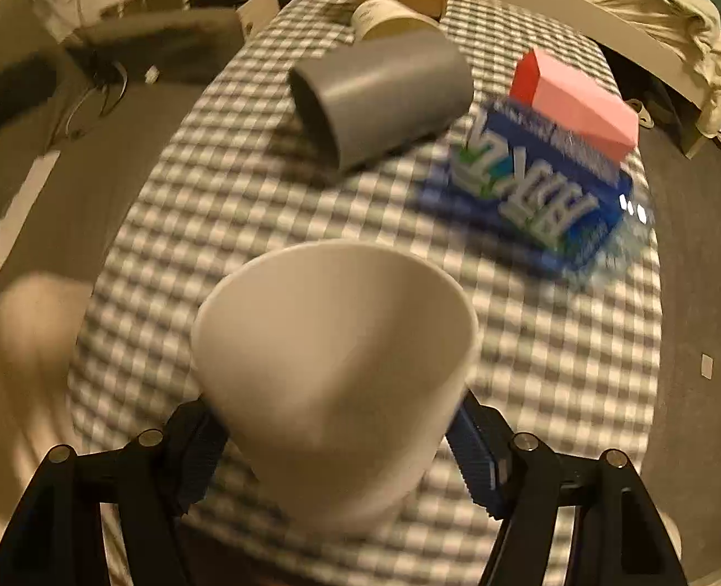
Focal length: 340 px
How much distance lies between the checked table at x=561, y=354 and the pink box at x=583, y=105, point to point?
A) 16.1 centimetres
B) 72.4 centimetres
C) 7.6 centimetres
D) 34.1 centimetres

A)

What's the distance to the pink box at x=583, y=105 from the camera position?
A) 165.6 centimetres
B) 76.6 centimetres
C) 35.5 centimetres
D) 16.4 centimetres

D)

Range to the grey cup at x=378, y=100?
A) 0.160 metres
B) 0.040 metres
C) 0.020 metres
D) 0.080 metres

A)

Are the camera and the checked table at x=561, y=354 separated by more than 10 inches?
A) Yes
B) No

B)

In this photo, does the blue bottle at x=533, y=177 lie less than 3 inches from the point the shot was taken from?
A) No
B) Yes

A)

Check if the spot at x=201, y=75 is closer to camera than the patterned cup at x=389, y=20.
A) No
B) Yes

A)

